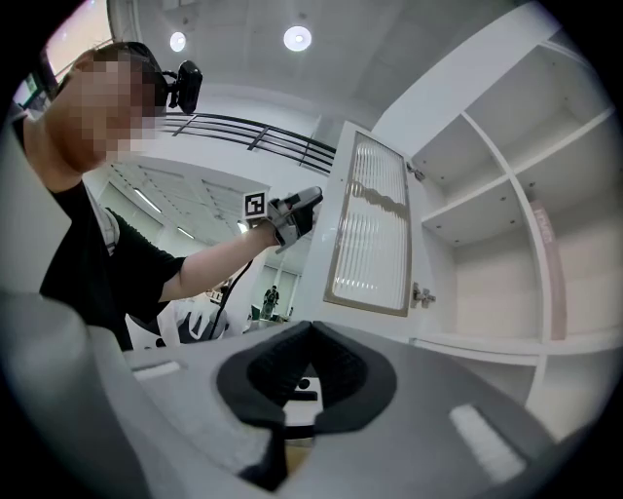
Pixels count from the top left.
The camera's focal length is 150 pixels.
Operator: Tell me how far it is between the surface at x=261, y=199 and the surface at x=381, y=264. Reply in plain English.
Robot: Between the surface at x=261, y=199 and the surface at x=381, y=264, the distance is 303mm.
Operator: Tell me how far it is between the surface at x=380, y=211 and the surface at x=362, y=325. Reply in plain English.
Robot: Between the surface at x=380, y=211 and the surface at x=362, y=325, the distance is 268mm.
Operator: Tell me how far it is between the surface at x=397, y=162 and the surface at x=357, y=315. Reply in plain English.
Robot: Between the surface at x=397, y=162 and the surface at x=357, y=315, the distance is 519mm.
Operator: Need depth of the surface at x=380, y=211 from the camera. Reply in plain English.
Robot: Measured from the camera, the surface at x=380, y=211 is 344mm away.
